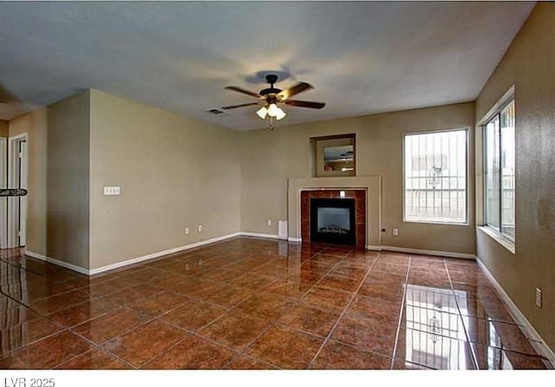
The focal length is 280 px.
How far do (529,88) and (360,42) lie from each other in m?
1.48

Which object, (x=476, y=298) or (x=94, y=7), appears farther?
(x=476, y=298)

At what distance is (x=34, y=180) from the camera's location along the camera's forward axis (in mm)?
4941

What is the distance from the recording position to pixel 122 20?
2.32 meters

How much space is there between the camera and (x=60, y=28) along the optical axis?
95.5 inches

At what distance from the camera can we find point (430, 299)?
3.02 metres

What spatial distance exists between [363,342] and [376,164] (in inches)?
153

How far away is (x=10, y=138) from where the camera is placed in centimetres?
554

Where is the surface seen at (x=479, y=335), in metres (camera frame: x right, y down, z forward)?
(1.64, 1.15, 2.28)

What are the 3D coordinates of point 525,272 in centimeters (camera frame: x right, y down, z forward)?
(216, 69, 244)

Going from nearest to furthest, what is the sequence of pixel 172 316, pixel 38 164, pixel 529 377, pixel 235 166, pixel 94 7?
pixel 529 377, pixel 94 7, pixel 172 316, pixel 38 164, pixel 235 166

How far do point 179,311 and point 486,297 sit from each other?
3.27 metres

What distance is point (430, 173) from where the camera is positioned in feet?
16.6

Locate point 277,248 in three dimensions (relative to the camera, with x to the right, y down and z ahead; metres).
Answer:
(-0.01, 1.09, 5.53)

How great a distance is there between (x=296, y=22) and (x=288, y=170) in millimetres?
4138

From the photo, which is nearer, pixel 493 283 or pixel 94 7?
pixel 94 7

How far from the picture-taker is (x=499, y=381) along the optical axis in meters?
1.74

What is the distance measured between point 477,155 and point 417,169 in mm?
963

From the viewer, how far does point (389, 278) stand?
3.72 meters

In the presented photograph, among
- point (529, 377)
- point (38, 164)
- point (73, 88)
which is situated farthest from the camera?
point (38, 164)

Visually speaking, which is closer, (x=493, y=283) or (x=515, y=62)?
(x=515, y=62)

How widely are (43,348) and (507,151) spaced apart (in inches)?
188

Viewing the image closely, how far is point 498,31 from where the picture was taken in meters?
2.52
